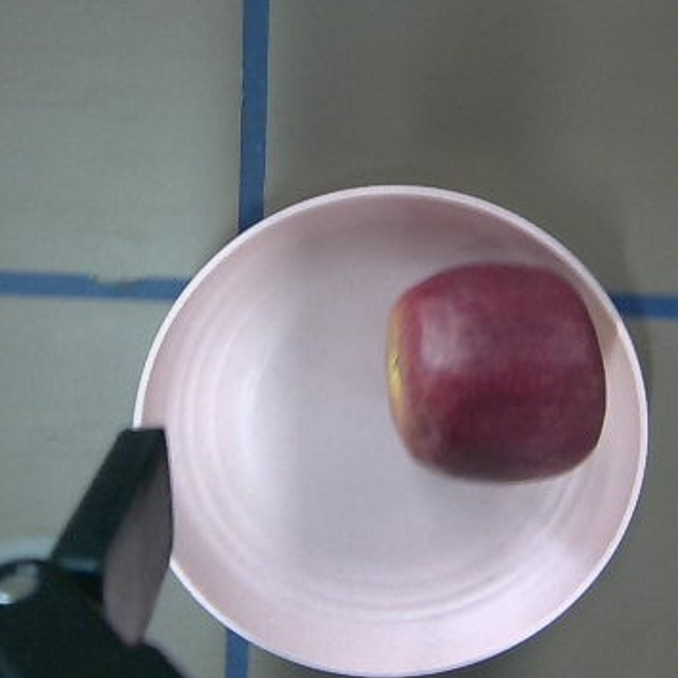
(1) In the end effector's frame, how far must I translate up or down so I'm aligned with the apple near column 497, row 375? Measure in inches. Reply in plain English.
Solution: The up/down move of the end effector in its own frame that lines it up with the apple near column 497, row 375 is 1.3 in down.
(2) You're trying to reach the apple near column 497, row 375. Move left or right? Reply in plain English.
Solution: To grasp the apple near column 497, row 375, the jaws have to slide right.
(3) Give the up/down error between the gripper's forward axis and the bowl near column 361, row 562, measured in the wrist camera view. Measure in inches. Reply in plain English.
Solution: On the wrist cam picture, the bowl near column 361, row 562 is away from where the fingers aim, vertically, by 5.7 in down.
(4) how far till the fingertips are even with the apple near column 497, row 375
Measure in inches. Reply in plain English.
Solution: Along where the gripper points, the separation between its tips and the apple near column 497, row 375 is 4.8 in.
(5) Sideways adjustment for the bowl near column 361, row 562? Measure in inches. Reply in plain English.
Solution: The side-to-side move that centers the gripper on the bowl near column 361, row 562 is 0.8 in to the left.
